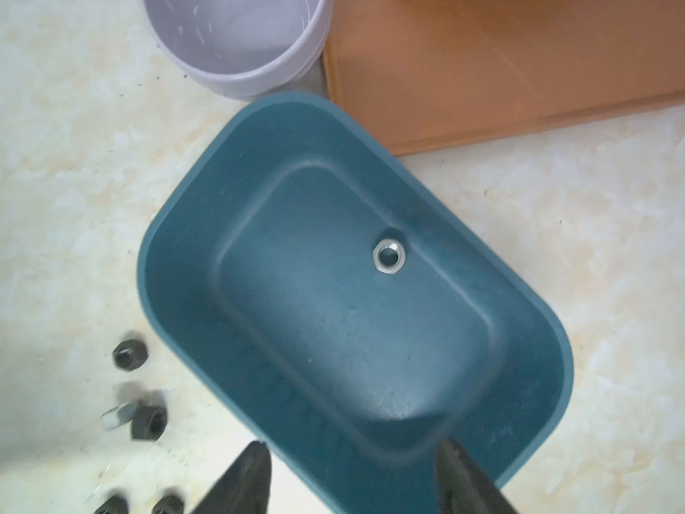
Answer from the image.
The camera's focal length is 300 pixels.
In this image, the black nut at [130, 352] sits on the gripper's left.
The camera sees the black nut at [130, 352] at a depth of 0.24 m.
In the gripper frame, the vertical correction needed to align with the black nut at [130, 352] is 0.07 m down.
